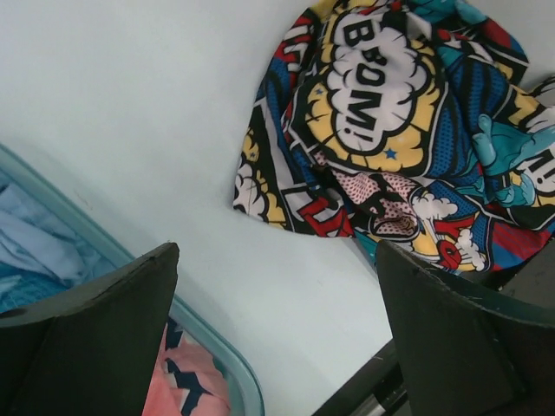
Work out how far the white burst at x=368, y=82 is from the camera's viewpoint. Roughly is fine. approx. 27 centimeters
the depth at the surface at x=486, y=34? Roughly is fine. approx. 28 centimeters
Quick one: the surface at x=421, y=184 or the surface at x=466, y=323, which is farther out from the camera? the surface at x=421, y=184
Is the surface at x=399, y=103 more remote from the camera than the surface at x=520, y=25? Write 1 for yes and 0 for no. 0
